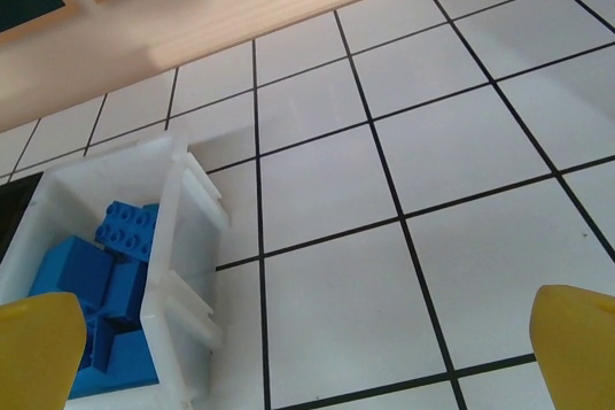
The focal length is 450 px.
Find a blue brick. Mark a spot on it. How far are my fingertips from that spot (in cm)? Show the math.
Where the fingertips would meet: pixel (304, 314), depth ≈ 9.3 cm
Blue brick: pixel (77, 268), depth ≈ 28.2 cm
Forward = object depth − fingertip depth = 28.2 − 9.3 = 18.9 cm
Right of the fingertips ≈ -13.8 cm
Down from the fingertips ≈ 4.1 cm
Straight-line distance = √(forward² + right² + down²) = √(18.9² + (-13.8)² + 4.1²) = 23.8 cm
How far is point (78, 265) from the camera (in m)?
0.283
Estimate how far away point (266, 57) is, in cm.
49.6
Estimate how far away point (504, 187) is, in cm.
28.9
